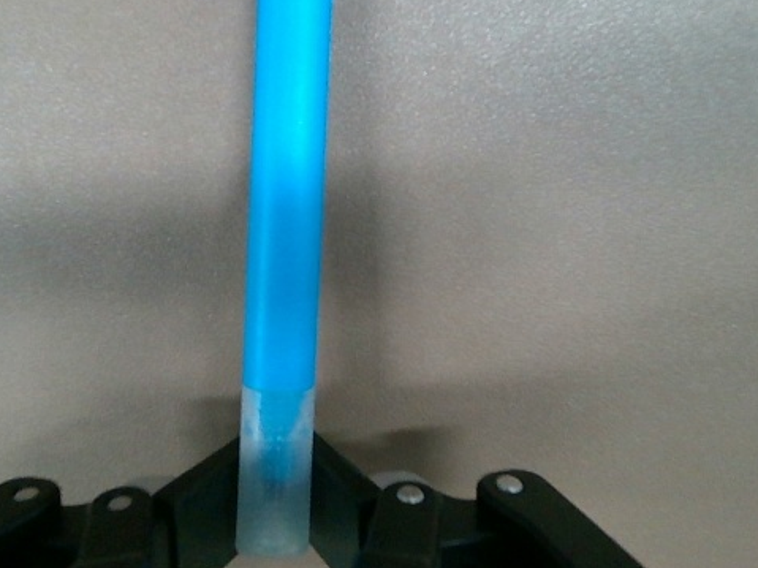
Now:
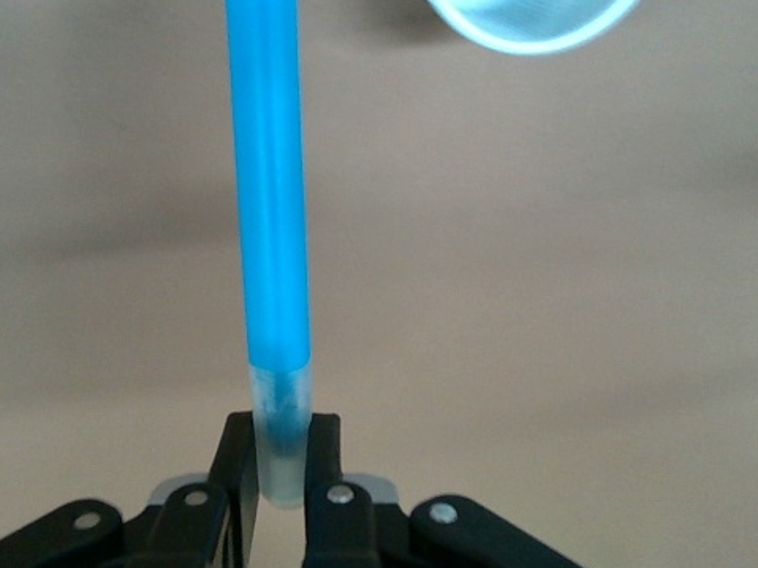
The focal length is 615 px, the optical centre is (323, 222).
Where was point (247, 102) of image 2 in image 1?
moved
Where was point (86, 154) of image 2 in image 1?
[406, 49]
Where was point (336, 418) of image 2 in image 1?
on the gripper
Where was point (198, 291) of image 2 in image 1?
[671, 409]
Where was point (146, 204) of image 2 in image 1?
[551, 174]
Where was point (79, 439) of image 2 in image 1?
out of view
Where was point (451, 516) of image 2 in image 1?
on the gripper
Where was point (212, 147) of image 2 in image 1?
out of view
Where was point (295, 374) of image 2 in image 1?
moved
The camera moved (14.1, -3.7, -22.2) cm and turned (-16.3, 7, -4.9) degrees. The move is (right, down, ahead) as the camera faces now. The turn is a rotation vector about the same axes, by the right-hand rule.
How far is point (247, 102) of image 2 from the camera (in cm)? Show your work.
Same point in image 1: it moved, so can't triangulate
Depth by eye ≈ 11.9 cm
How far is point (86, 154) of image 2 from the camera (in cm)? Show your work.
Same point in image 1: (406, 49)
Lens distortion: small
With the camera's turn undone = (406, 49) rotated by (16.3, -7, 4.9) degrees = (360, -153)
Shift in y = -153 − 154 = -307 px
Pixels from centre = -153 − 222 = -375 px
Depth = (focal length × move down − pixels from centre × move ahead) ÷ shift = (615 × (-3.7) − (-375) × (-22.2)) ÷ (-307) = (-2275.5 − 8325) ÷ (-307) = -10600.5 ÷ (-307) = 34.5 cm
